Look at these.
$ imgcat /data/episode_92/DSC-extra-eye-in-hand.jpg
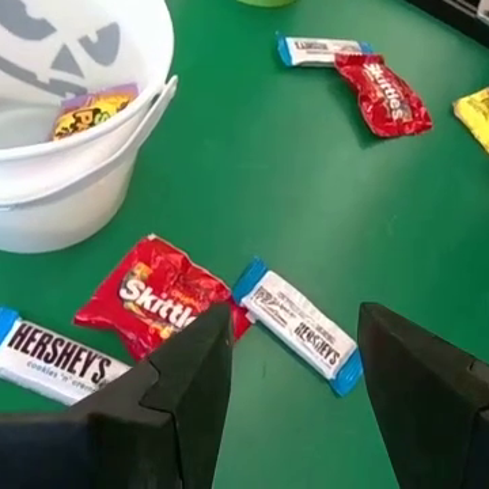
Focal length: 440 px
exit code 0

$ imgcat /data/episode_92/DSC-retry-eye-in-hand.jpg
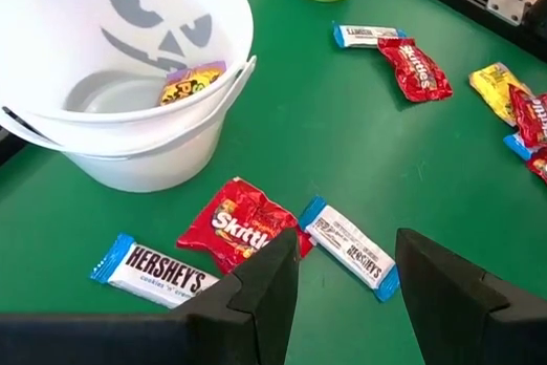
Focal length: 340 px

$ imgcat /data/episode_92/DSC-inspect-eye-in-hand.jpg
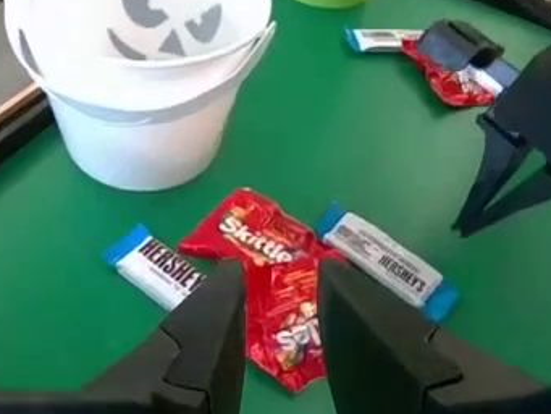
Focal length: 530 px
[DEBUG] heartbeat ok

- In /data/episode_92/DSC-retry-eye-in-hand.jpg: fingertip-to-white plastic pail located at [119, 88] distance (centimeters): 26.6
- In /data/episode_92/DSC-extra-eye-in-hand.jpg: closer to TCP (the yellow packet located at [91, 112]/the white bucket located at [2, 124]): yellow packet
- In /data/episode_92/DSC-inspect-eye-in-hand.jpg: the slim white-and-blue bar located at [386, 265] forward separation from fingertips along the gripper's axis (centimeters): 19.3
